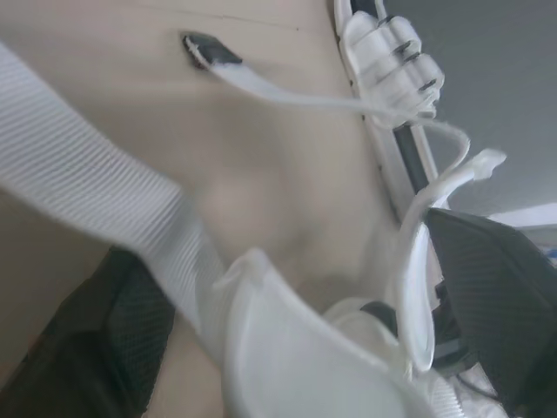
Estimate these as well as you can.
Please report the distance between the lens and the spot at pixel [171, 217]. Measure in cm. 7.5 centimetres
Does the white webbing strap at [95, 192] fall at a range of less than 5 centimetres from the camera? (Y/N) N
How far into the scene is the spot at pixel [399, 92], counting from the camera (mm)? 314 millimetres
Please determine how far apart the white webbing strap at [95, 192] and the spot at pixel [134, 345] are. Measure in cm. 3.1 centimetres
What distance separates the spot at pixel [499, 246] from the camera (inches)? 2.7 inches
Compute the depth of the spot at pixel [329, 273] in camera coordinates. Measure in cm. 17.9 centimetres
